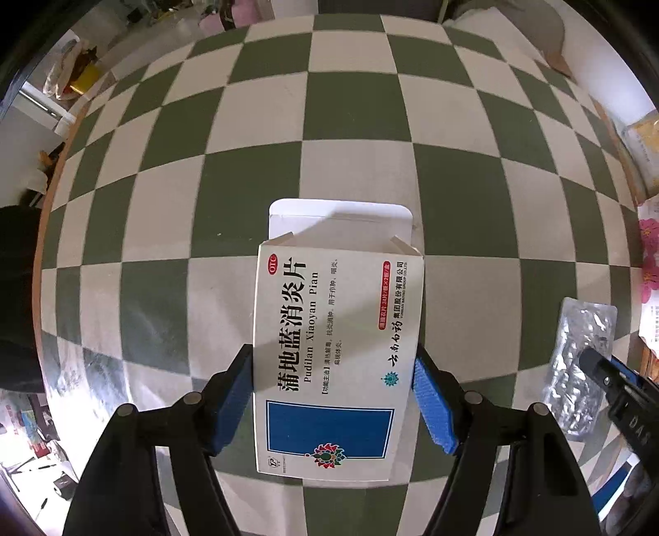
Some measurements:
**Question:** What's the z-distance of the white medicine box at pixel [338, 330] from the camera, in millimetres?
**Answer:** 98 millimetres.

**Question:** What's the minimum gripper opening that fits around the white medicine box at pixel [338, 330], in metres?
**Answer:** 0.068 metres.

